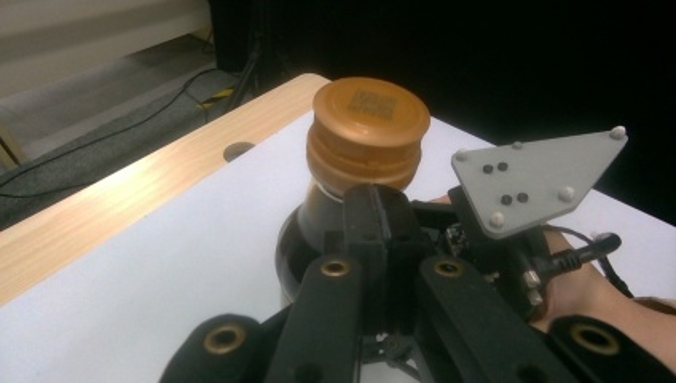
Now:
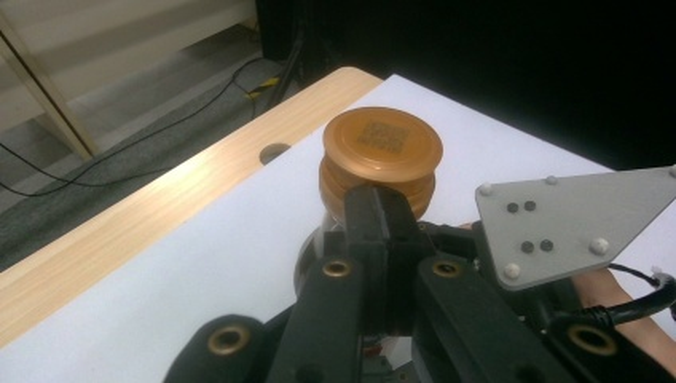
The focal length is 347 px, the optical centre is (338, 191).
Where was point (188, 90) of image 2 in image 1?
[135, 97]
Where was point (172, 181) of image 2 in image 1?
[128, 177]
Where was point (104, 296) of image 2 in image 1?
[49, 296]
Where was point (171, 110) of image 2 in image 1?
[115, 118]
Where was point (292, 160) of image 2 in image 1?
[260, 156]
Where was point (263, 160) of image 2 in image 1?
[227, 158]
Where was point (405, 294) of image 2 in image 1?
on the gripper
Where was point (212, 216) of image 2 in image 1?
[175, 211]
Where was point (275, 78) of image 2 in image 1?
[228, 90]
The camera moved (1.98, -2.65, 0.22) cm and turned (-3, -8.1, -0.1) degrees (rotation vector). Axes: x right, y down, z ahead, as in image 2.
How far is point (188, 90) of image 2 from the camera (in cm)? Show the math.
In image 1: (135, 97)
Lens distortion: small
With the camera's turn undone = (135, 97) rotated by (3, 8.1, 0.1) degrees = (194, 84)
Parallax in x = 194 − 188 = 6 px, too small to triangulate
Estimated depth ≈ 169.1 cm
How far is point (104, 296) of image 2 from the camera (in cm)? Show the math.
In image 1: (49, 296)
Lens distortion: small
With the camera's turn undone = (49, 296) rotated by (3, 8.1, 0.1) degrees = (127, 267)
Parallax in y = 267 − 296 = -29 px
Pixels from centre = 267 − 191 = 76 px
Depth = (focal length × move down − pixels from centre × move ahead) ÷ parallax = (347 × (-2.65) − 76 × 0.22) ÷ (-29) = (-919.55 − 16.72) ÷ (-29) = -936.27 ÷ (-29) = 32.3 cm
